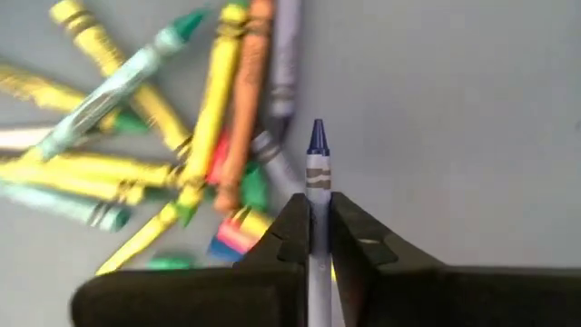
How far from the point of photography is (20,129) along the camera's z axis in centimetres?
13.3

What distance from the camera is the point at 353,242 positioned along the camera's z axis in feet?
0.240

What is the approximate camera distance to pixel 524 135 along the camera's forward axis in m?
0.115

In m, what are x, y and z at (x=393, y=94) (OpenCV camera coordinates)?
(0.041, -0.027, 0.115)

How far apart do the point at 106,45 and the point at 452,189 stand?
0.498ft

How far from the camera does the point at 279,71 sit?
110 millimetres

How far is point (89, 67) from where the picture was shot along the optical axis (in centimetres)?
12.3

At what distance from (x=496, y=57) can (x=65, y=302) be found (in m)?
0.252

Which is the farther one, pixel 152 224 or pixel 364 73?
pixel 152 224

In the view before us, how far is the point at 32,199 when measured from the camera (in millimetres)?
142

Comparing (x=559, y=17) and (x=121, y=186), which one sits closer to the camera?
(x=559, y=17)

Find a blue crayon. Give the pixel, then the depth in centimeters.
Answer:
[316,168], 9.9 centimeters

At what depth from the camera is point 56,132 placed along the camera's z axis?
0.392ft

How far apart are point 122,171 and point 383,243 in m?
0.116

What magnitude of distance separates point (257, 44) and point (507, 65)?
0.092 m

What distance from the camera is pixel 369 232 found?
7.4cm

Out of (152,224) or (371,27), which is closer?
(371,27)

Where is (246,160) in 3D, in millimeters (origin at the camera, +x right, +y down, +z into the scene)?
(-18, -1, 124)
